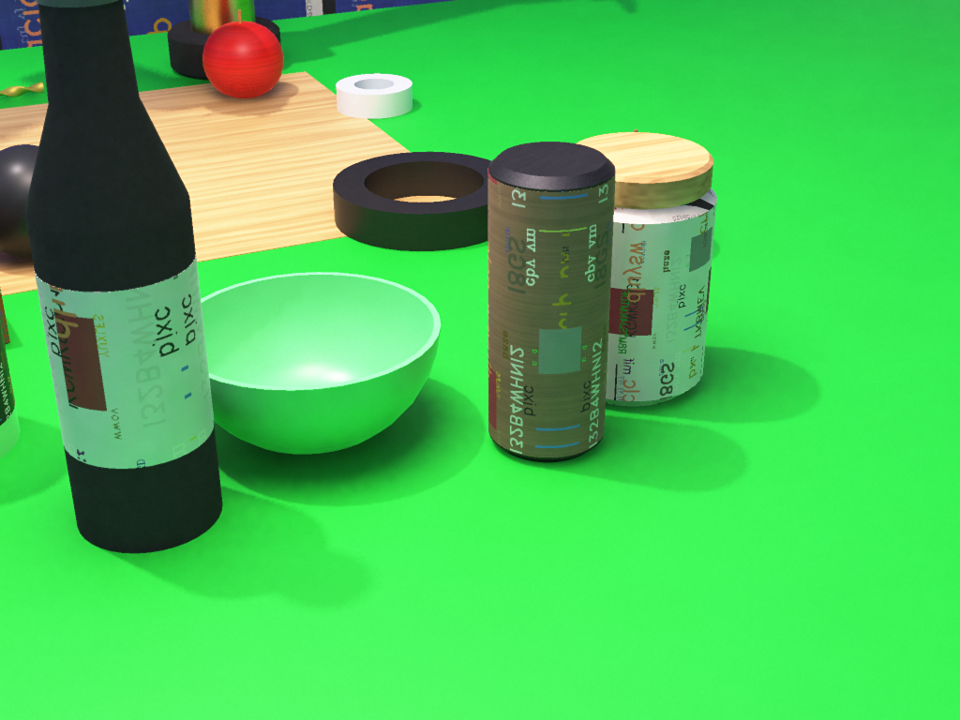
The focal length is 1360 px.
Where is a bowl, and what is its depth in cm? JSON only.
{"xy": [313, 351], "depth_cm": 66.9}
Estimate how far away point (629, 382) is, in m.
0.64
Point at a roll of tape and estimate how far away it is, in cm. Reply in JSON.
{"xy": [410, 217], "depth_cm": 81.2}
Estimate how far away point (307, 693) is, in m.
0.47
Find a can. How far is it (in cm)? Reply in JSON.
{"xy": [548, 298], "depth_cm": 56.5}
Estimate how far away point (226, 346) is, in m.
0.65
